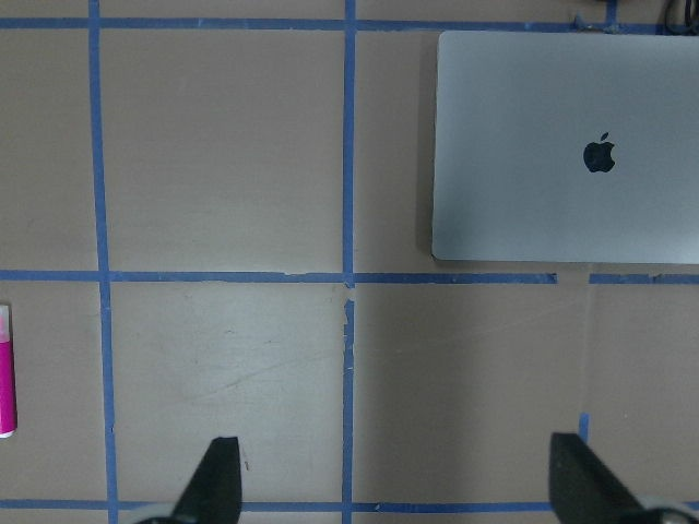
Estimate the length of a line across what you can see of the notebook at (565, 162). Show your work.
Real size: about 21.2 cm
Edges: (564, 262), (568, 34)
Apparent size = sqrt((568 - 564)^2 + (262 - 34)^2) = 228 px
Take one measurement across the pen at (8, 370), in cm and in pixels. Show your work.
Real size: about 13.3 cm
Edges: (8, 305), (8, 437)
Apparent size = 437 - 305 = 132 px
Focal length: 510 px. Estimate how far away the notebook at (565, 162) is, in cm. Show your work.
Distance = focal length * real size / apparent size = 510 * 21.2 / 228 = 47.4 cm
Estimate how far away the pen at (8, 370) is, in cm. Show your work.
Distance = focal length * real size / apparent size = 510 * 13.3 / 132 = 51.4 cm
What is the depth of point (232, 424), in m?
0.51
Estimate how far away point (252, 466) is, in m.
0.51
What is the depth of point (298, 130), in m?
0.48
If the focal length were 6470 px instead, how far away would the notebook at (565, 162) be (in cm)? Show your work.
Distance = focal length * real size / apparent size = 6470 * 21.2 / 228 = 601.6 cm
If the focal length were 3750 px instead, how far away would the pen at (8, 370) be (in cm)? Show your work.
Distance = focal length * real size / apparent size = 3750 * 13.3 / 132 = 377.8 cm
